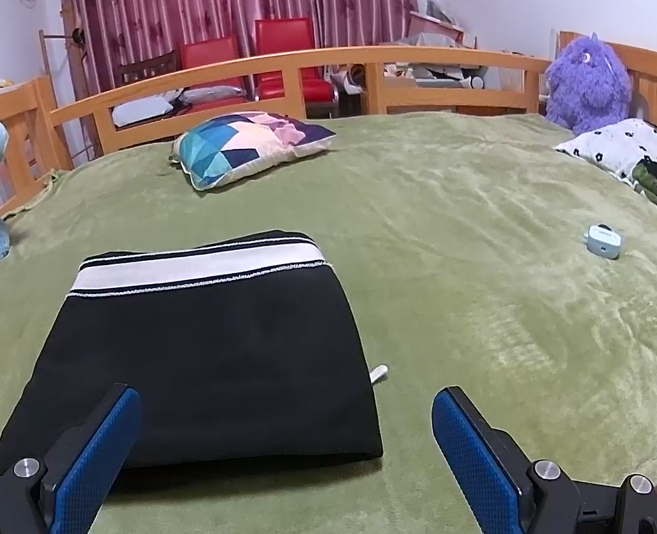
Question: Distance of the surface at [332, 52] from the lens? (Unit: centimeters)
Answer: 107

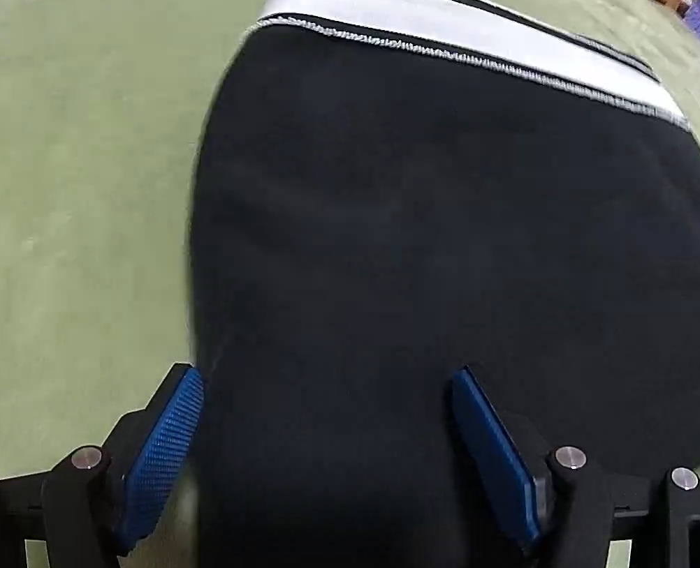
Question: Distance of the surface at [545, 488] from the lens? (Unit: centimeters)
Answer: 7

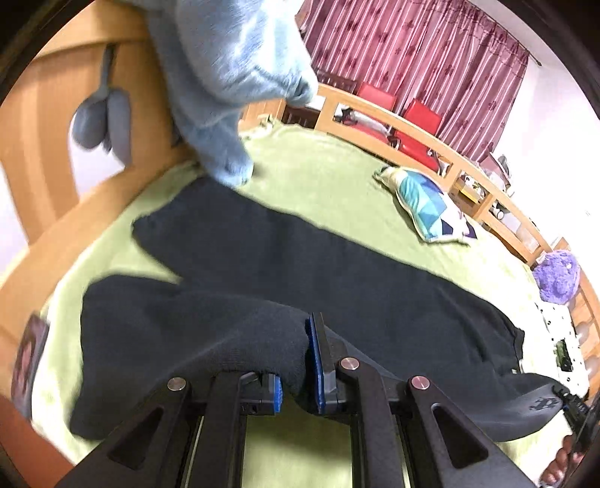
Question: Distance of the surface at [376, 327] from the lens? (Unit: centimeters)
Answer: 33

